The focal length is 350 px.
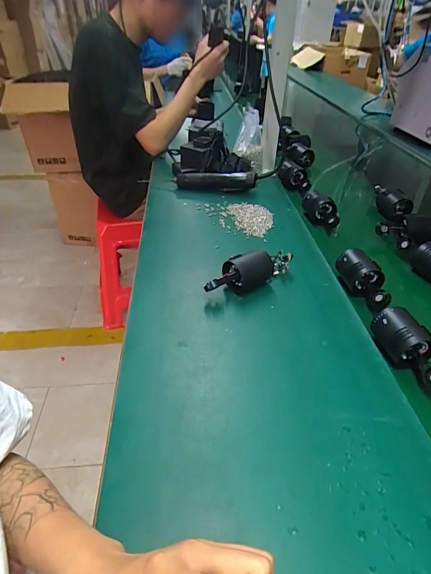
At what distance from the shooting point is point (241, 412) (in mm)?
397

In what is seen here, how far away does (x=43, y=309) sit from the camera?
5.467 ft

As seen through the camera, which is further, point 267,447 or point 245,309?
point 245,309

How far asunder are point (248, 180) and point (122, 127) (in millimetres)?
496

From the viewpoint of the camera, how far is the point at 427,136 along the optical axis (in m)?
1.28

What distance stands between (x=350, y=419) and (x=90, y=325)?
1.40m

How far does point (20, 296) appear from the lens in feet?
5.78

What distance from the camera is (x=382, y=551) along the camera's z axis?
0.971 ft

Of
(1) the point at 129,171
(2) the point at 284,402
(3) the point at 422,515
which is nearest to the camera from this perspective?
(3) the point at 422,515

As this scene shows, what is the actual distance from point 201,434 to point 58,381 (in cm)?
113.6

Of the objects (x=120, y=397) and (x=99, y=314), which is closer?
(x=120, y=397)

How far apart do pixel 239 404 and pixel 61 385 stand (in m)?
1.12

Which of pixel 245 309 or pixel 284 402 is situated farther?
pixel 245 309

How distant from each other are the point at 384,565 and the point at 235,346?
26.5 centimetres

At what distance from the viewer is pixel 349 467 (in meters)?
0.35

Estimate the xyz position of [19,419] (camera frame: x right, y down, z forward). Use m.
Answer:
(-0.205, 0.138, 0.363)

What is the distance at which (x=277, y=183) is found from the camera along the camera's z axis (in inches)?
38.57

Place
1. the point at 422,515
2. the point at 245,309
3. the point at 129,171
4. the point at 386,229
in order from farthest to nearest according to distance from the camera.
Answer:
the point at 129,171, the point at 386,229, the point at 245,309, the point at 422,515

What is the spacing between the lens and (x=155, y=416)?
386mm

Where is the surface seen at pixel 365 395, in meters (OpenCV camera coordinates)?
(0.182, 0.131, 0.419)

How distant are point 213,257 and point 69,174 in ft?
5.32

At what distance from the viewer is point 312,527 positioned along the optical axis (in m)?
0.31

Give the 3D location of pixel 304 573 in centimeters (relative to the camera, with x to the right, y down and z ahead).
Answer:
(7.3, 23.6, 28.5)
